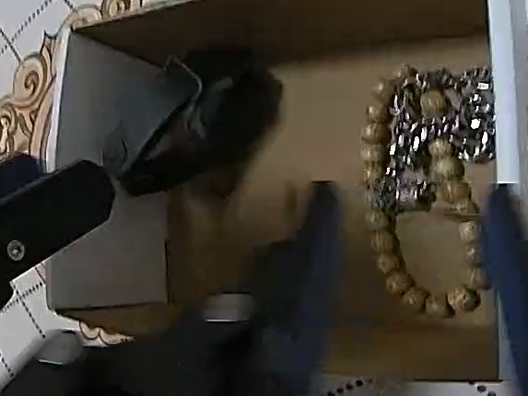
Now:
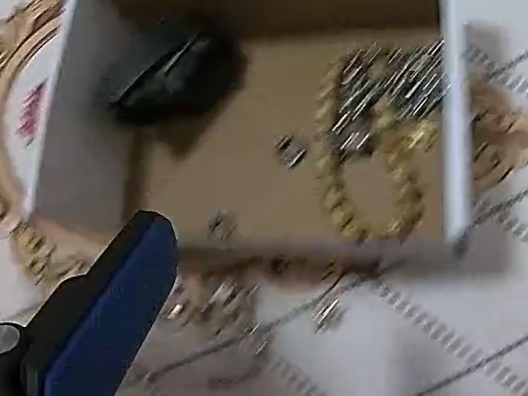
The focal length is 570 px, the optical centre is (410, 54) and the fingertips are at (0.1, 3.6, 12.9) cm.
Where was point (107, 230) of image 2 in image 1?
[151, 310]
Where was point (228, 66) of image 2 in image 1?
[259, 101]
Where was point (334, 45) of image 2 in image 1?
[379, 68]
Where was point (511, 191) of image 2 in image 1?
out of view
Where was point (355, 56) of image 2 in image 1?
[403, 83]
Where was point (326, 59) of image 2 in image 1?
[370, 87]
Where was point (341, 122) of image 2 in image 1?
[391, 169]
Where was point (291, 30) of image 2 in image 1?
[329, 51]
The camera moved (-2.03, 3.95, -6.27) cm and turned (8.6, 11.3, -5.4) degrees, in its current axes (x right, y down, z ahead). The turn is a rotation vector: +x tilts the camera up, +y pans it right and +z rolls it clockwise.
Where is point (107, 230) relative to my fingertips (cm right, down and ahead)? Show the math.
Match in image 1: (151, 310)
Lens distortion: noticeable, but triangulation still works here
Corrected for the turn = (151, 310) rotated by (-8.6, -11.3, 5.4) degrees = (-67, 427)
Parallax in y = 427 - 230 = 197 px
Pixels from centre = 427 - 54 = 373 px
Depth = (focal length × move down - pixels from centre × move ahead) / parallax = (570 × 3.95 - 373 × (-6.27)) / 197 = (2251.5 - (-2338.71)) / 197 = 4590.21 / 197 = 23.3 cm
Right of the camera ≈ -14.4 cm
Down from the camera ≈ 8.3 cm
Offset = (right, down, depth) - fingertips = (-14.4, 8.3, 23.3) - (0.1, 3.6, 12.9) = (-14.5, 4.7, 10.4) cm
Is that point where the fingertips would close? no
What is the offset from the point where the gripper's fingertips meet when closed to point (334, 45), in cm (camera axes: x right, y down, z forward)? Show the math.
Match in image 1: (379, 68)
Lens distortion: small
Corrected for the turn = (379, 68) rotated by (-8.6, -11.3, 5.4) degrees = (257, 148)
Parallax in y = 148 - 45 = 103 px
Pixels from centre = 148 - 54 = 94 px
Depth = (focal length × move down - pixels from centre × move ahead) / parallax = (570 × 3.95 - 94 × (-6.27)) / 103 = (2251.5 - (-589.38)) / 103 = 2840.88 / 103 = 27.6 cm
Right of the camera = (x - centre x) × depth / focal length = (334 - 410) × 27.6 / 570 = -3.7 cm
Down from the camera = (y - centre y) × depth / focal length = (45 - 54) × 27.6 / 570 = -0.4 cm
Offset = (right, down, depth) - fingertips = (-3.7, -0.4, 27.6) - (0.1, 3.6, 12.9) = (-3.8, -4.0, 14.7) cm
Is that point where the fingertips would close? no
